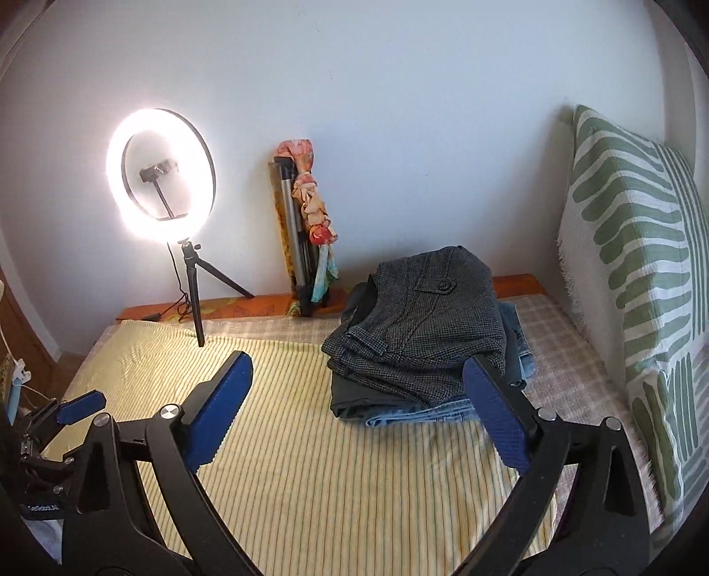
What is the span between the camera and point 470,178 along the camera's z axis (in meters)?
0.439

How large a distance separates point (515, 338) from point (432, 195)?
28.8cm

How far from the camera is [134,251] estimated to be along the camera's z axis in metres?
0.526

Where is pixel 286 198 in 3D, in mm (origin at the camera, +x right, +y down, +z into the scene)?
(-107, -130, 405)

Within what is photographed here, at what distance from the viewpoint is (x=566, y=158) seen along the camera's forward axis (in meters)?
0.392

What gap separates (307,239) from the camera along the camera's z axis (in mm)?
446

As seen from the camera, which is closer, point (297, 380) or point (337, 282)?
point (297, 380)

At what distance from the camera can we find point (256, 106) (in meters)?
0.366

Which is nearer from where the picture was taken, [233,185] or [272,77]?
[272,77]

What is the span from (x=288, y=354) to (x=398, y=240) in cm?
28.6

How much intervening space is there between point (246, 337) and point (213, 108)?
16.70 inches

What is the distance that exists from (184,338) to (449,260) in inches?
20.72

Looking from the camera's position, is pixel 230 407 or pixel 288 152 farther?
pixel 288 152

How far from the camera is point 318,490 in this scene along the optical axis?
244mm

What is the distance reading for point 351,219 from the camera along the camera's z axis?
19.21 inches

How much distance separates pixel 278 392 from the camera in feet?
1.210

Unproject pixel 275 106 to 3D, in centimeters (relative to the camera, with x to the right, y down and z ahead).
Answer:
(-13.1, -28.9, 37.0)

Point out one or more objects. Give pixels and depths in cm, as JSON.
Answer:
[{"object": "striped bed", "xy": [310, 465], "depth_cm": 27.1}]
